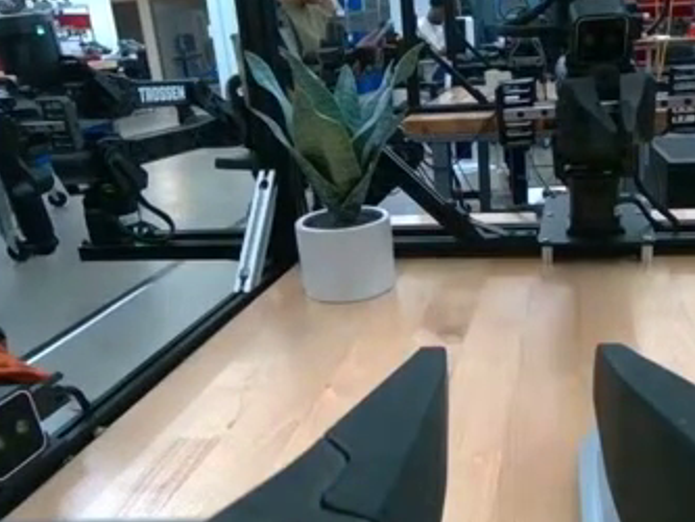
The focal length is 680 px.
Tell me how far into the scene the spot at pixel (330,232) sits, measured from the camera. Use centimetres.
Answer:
66.3 cm.
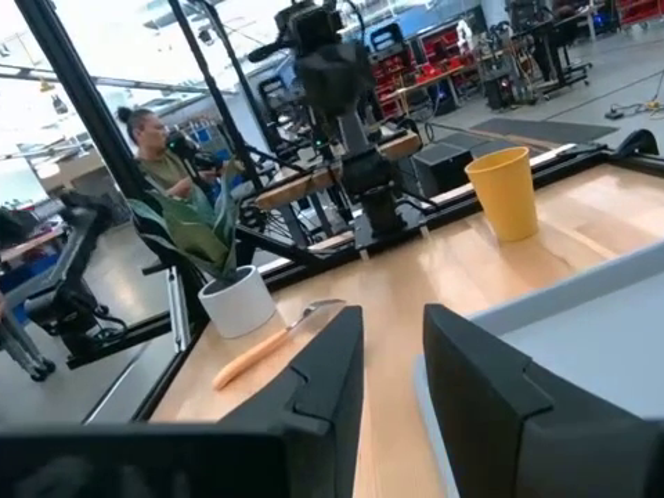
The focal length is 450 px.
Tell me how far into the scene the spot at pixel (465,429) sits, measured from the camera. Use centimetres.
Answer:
7.9 cm.
